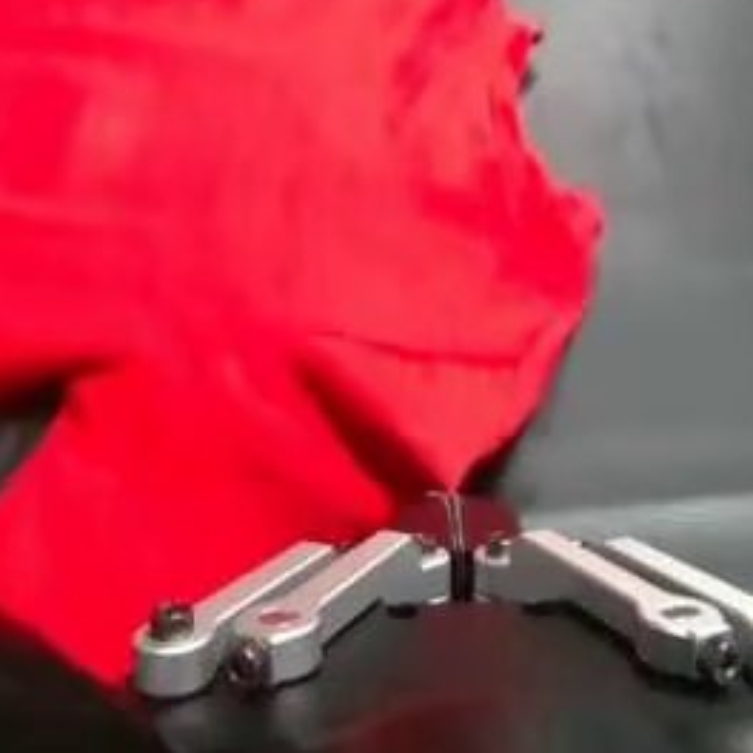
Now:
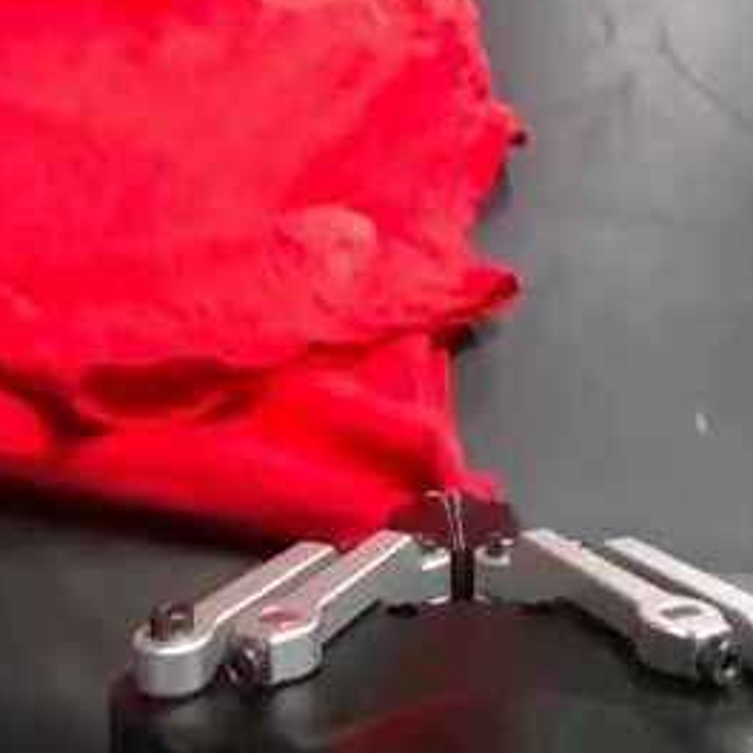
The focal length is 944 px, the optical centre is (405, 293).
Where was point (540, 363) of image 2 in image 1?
[630, 336]
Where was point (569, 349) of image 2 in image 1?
[649, 322]
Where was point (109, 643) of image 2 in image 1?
hidden
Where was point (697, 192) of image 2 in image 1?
[721, 183]
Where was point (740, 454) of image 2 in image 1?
out of view
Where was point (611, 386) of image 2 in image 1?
[692, 349]
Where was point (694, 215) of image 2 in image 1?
[724, 203]
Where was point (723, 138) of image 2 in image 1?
[732, 135]
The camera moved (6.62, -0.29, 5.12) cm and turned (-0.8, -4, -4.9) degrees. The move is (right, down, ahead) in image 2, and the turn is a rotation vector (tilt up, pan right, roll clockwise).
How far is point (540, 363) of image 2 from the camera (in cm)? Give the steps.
Same point in image 1: (630, 336)
Lens distortion: small
Without the rotation = (630, 336) rotated by (0.8, 4, 4.9) degrees = (697, 346)
Disparity in x = 697 - 540 = 157 px
Pixels from centre = 697 - 405 = 292 px
Depth = (focal length * move right - pixels from centre * move ahead) / disparity = (944 * 6.62 - 292 * 5.12) / 157 = (6249.28 - 1495.04) / 157 = 4754.24 / 157 = 30.3 cm
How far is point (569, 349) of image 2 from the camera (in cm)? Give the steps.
Same point in image 1: (649, 322)
Lens distortion: small
Without the rotation = (649, 322) rotated by (0.8, 4, 4.9) degrees = (718, 333)
Disparity in x = 718 - 569 = 149 px
Pixels from centre = 718 - 405 = 313 px
Depth = (focal length * move right - pixels from centre * move ahead) / disparity = (944 * 6.62 - 313 * 5.12) / 149 = (6249.28 - 1602.56) / 149 = 4646.72 / 149 = 31.2 cm
